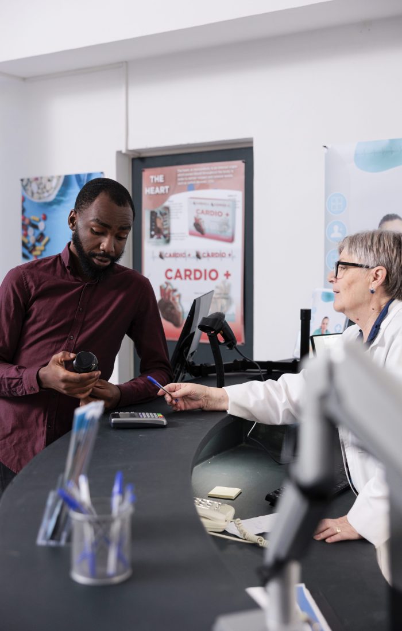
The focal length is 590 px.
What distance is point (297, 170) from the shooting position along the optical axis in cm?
383

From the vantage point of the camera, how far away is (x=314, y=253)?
12.5 feet

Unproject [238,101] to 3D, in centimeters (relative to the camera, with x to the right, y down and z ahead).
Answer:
(26, -146, 397)

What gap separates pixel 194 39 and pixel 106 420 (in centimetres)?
296

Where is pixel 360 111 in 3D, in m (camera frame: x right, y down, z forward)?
(0.99, -1.26, 3.61)

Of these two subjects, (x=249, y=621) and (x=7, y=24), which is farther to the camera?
(x=7, y=24)

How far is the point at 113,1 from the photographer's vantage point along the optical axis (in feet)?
12.7

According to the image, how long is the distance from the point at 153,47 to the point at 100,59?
467mm

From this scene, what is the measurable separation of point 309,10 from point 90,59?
1.67m

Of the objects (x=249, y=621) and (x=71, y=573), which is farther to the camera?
(x=71, y=573)

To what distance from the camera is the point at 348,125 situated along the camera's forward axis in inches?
144

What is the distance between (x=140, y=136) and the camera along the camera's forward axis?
433 centimetres

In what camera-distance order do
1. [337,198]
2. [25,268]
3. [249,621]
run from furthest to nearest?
[337,198]
[25,268]
[249,621]

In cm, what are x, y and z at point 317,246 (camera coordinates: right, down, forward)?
(76, -45, 380)

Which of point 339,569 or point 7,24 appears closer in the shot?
point 339,569

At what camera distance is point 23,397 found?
191cm

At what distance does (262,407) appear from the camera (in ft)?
6.47

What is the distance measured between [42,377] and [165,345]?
0.61 metres

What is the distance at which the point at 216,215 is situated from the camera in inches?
167

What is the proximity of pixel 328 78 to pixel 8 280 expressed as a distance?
8.62 ft

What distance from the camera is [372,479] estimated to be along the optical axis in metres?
1.56

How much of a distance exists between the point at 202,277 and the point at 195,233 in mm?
330

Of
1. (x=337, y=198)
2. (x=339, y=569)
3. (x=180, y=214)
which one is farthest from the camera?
(x=180, y=214)
